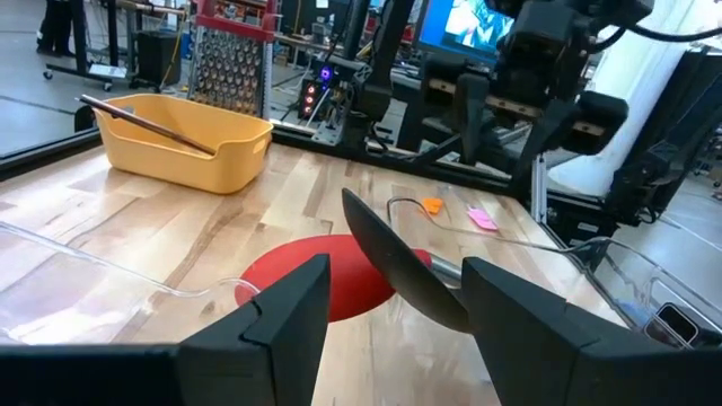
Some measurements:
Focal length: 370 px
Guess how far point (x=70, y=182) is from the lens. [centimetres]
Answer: approximately 44.1 centimetres
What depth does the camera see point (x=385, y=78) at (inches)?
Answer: approximately 26.3 inches
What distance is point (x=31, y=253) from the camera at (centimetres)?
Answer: approximately 32.7 centimetres
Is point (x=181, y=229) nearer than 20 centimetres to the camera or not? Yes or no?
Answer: no
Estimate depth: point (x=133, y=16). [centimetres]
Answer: approximately 359.2 centimetres
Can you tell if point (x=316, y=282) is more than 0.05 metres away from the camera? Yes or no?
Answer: yes
